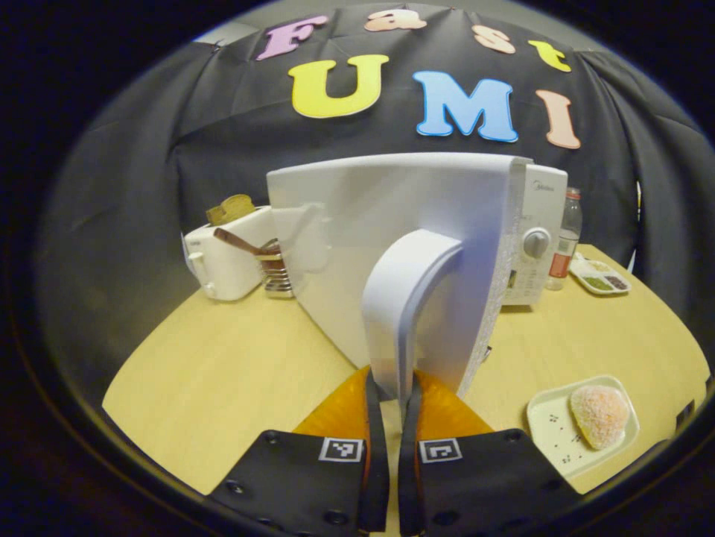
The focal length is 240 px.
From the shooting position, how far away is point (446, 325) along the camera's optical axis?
0.362 ft

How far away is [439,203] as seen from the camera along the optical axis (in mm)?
92

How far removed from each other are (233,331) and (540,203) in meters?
0.557

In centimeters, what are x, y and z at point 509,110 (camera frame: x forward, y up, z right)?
(53.5, 65.7, 50.8)

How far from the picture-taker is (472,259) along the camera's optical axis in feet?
0.286

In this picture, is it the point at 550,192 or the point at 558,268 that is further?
the point at 558,268

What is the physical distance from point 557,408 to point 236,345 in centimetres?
48.6

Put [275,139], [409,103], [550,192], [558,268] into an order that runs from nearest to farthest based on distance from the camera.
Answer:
[550,192] → [558,268] → [409,103] → [275,139]

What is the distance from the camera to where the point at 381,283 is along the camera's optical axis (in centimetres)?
9.1

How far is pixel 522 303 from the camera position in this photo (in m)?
0.342

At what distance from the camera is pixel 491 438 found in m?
0.053

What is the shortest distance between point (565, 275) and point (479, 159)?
48.7 centimetres

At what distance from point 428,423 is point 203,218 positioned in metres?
1.041

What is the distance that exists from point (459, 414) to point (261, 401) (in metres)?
0.270

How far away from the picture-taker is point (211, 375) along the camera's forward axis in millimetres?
285

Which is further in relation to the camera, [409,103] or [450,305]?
[409,103]

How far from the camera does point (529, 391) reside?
0.203m

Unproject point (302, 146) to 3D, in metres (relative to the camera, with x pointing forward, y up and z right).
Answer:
(0.708, 0.471, -0.203)

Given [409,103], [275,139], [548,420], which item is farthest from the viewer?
[275,139]

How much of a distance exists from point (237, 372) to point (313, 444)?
30.7cm

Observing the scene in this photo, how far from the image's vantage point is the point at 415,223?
106mm

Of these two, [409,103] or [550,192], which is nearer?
[550,192]

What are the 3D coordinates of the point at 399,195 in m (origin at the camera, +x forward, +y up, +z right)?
(0.109, 0.040, 0.019)
